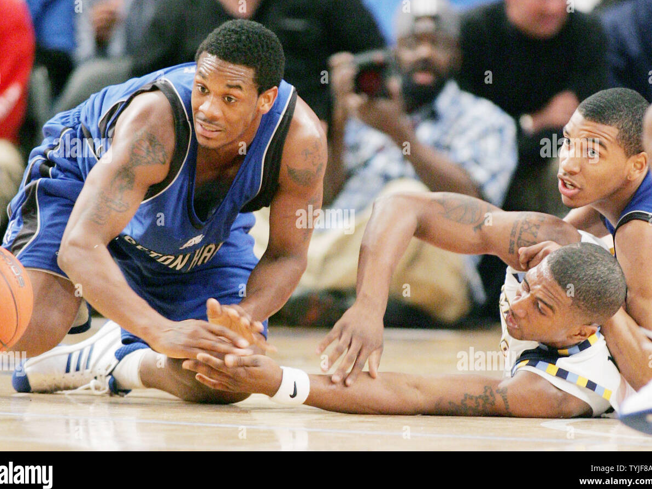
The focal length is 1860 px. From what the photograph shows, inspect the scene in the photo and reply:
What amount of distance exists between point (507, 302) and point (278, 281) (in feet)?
2.80

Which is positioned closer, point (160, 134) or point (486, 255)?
point (160, 134)

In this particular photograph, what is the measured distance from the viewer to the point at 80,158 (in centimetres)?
758

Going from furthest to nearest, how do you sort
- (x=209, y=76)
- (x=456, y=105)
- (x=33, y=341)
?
(x=456, y=105)
(x=33, y=341)
(x=209, y=76)

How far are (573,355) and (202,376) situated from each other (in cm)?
128

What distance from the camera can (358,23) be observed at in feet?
40.2

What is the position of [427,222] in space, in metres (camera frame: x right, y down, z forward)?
(0.39, -0.09, 7.11)

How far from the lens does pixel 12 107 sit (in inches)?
511

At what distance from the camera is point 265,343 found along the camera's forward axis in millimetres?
6301

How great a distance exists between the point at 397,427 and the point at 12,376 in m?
2.33

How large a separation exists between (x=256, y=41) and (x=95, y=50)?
705 cm

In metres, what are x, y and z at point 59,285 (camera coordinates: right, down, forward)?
(-1.08, 0.17, 7.57)

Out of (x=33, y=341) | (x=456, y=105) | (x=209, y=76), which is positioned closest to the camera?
(x=209, y=76)

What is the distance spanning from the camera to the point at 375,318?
21.4ft

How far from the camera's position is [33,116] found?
13.4 m

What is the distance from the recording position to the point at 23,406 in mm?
6492

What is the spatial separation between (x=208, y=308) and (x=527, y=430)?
114 centimetres

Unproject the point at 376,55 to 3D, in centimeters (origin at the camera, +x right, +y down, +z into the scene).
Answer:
(32, -119, 1171)

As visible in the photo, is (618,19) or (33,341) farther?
(618,19)

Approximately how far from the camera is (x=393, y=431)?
559cm

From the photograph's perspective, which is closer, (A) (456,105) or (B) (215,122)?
(B) (215,122)

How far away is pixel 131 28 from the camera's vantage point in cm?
1302
